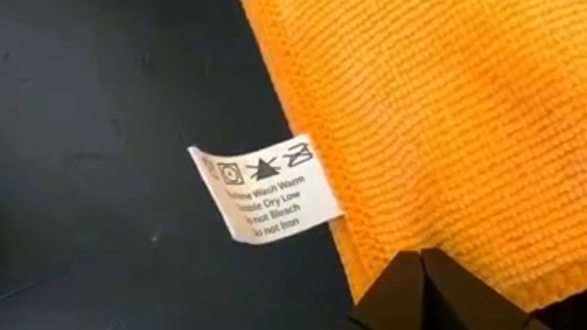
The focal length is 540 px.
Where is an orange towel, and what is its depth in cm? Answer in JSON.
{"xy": [579, 56], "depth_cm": 10.0}
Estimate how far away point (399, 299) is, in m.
0.079
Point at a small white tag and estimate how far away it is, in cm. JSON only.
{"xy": [267, 183], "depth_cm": 11.7}
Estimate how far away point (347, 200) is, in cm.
11.6
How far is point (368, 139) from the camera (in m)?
0.115
